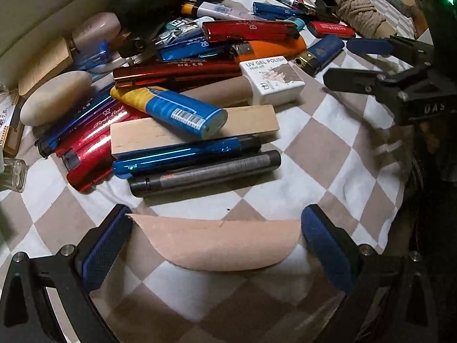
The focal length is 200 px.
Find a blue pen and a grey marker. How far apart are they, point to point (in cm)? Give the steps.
Blue pen: at (184, 155), depth ≈ 10.2 cm
Grey marker: at (205, 175), depth ≈ 9.9 cm
Difference in the image plane ≈ 1.5 cm
Depth difference = 10.2 - 9.9 = 0.3 cm
Total distance = sqrt(difference in the image plane^2 + depth difference^2) = sqrt(1.5^2 + 0.3^2) = 1.5 cm
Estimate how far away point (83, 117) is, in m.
0.119
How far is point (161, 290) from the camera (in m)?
0.086
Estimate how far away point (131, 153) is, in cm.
9.9
